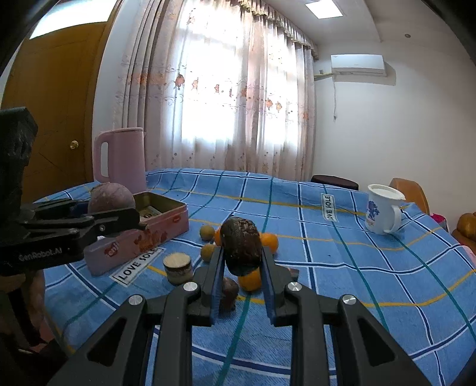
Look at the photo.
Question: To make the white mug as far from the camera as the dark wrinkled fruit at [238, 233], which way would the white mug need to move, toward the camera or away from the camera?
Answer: Toward the camera

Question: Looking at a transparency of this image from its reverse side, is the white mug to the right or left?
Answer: Left

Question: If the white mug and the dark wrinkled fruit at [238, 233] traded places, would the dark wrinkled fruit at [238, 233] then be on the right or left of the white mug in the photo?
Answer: Right

